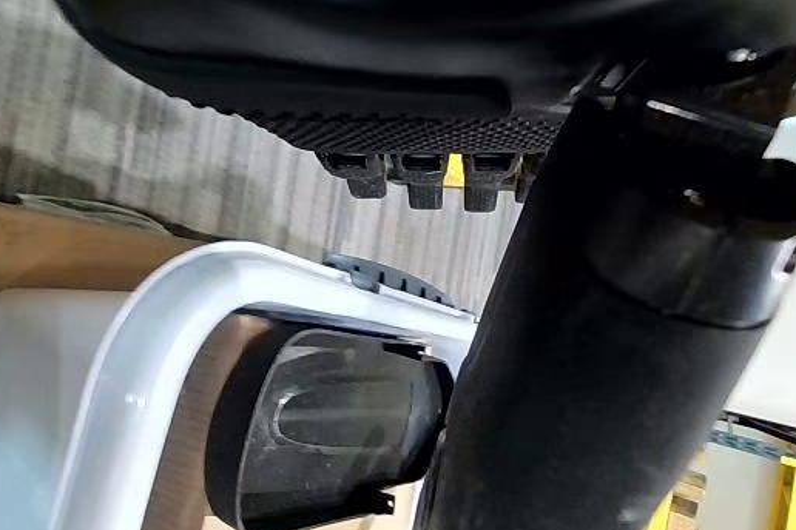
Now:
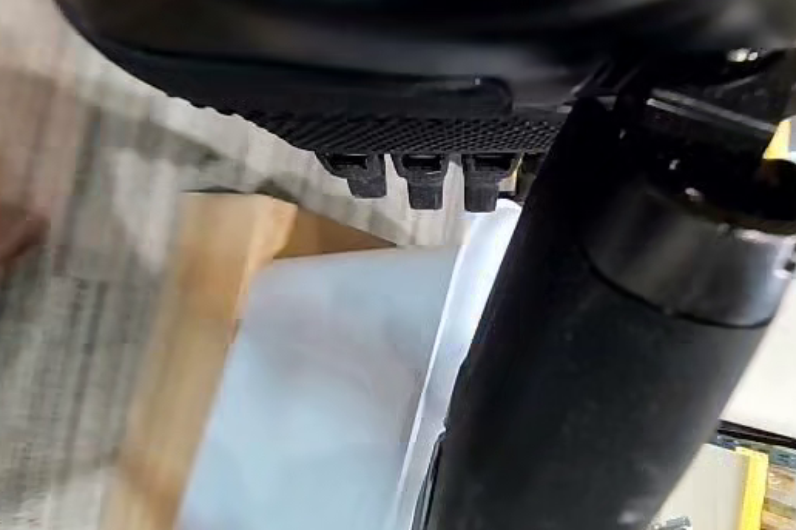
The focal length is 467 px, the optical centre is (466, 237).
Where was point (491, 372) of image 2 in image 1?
on the gripper
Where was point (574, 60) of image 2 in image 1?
on the gripper
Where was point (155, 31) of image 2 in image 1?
on the gripper
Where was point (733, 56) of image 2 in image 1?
on the gripper
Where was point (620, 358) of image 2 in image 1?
on the gripper
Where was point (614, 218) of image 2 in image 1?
on the gripper
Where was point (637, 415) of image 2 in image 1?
on the gripper
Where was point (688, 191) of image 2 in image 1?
on the gripper
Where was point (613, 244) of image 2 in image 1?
on the gripper
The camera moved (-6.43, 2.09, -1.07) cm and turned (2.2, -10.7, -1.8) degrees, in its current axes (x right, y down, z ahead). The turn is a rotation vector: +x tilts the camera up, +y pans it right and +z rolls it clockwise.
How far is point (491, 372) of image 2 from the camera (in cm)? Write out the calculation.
Same point in image 1: it moves with the camera, so can't triangulate
Estimated depth ~ 7.4 cm
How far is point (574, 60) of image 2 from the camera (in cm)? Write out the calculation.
Same point in image 1: it moves with the camera, so can't triangulate
Estimated depth ~ 5.6 cm
